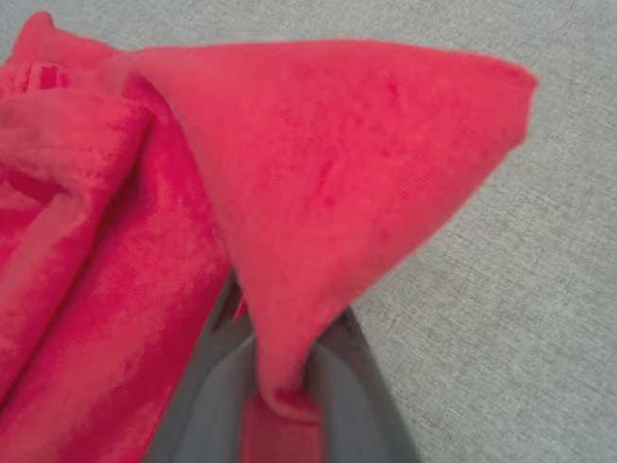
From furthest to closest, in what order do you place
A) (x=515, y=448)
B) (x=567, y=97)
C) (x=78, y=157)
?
(x=567, y=97) → (x=515, y=448) → (x=78, y=157)

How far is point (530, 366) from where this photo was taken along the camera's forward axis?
0.541 ft

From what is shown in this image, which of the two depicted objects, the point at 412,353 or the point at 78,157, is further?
the point at 412,353

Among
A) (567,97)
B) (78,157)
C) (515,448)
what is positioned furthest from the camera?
(567,97)

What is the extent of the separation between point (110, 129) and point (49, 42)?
0.125m

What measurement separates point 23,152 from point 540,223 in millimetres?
176

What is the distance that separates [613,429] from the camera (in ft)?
0.516

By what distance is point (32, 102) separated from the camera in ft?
0.368

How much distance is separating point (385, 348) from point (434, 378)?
1.8cm

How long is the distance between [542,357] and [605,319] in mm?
27

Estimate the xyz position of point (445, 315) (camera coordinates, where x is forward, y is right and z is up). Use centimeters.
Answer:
(17.2, 4.8, -3.0)

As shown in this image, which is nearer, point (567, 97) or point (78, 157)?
point (78, 157)

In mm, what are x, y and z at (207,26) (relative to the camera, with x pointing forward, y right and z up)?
(228, -51, 104)

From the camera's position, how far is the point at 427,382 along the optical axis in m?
0.164

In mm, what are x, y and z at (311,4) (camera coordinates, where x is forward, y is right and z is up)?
(232, 2, 114)

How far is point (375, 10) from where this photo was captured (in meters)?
0.229

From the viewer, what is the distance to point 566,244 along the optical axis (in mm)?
181

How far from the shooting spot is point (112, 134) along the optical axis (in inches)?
4.19

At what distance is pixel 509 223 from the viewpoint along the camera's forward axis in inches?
7.25

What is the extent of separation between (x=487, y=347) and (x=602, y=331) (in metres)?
0.039

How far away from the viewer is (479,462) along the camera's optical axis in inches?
6.11

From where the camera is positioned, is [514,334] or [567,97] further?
[567,97]

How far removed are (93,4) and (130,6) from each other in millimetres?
22
